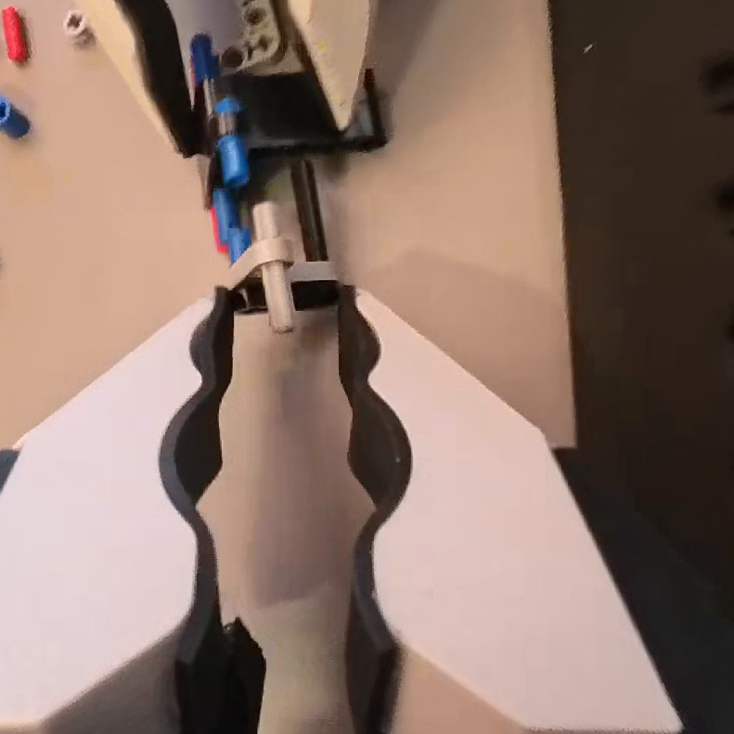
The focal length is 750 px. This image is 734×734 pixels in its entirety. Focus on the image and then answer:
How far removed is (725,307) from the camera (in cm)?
12.7

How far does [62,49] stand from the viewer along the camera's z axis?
191 millimetres

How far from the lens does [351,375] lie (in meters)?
0.124

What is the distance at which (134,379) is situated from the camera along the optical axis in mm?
104

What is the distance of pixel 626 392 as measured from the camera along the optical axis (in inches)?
5.17

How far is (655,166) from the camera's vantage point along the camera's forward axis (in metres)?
0.133

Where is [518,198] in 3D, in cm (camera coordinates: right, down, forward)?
(3.0, -3.5, 15.8)

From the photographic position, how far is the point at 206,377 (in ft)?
0.346

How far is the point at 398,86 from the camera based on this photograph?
0.550ft

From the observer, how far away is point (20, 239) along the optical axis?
18.4 centimetres
